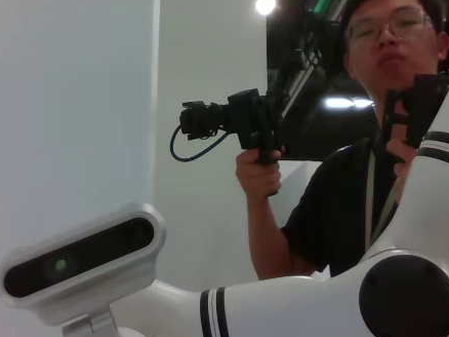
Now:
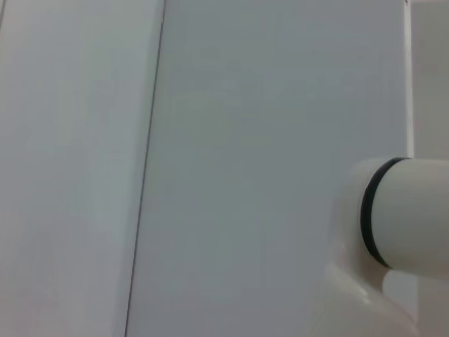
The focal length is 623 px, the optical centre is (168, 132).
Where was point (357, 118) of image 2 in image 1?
[102, 93]
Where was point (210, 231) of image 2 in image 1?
out of view
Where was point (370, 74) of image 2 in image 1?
[118, 47]
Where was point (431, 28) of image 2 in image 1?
[177, 15]
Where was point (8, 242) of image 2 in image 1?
out of view
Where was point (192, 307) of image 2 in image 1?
out of view
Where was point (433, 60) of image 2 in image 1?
[177, 46]
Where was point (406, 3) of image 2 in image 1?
out of view
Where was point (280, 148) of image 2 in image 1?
[17, 121]
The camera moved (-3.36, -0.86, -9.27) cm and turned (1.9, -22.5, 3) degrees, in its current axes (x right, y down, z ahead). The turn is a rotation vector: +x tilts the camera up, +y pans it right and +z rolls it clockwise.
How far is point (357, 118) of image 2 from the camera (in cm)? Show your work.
Same point in image 1: (102, 93)
Lens distortion: small
Corrected for the turn = (102, 93) rotated by (-1.9, 22.5, -3) degrees = (350, 110)
Shift in y = 110 − 118 = -8 px, too small to triangulate
Depth ≈ 85.9 cm
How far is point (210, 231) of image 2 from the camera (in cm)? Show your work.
Same point in image 1: out of view, so can't triangulate
Depth ≈ 89.7 cm
